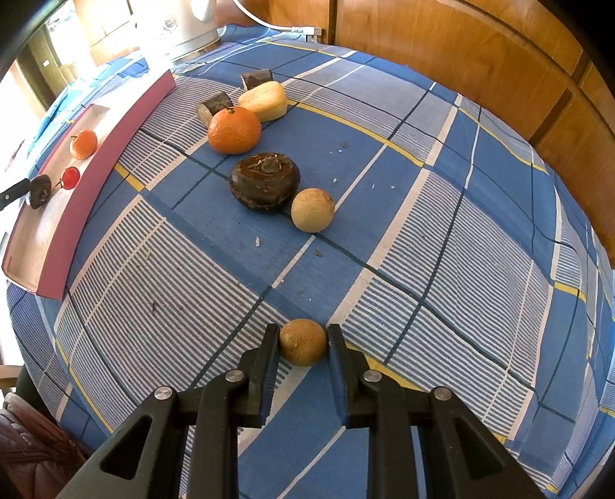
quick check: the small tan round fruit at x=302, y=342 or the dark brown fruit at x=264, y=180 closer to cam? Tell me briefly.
The small tan round fruit, I think.
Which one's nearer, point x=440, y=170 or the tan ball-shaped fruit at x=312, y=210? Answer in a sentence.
It looks like the tan ball-shaped fruit at x=312, y=210 is nearer.
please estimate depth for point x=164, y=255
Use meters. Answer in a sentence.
It's 0.137 metres away.
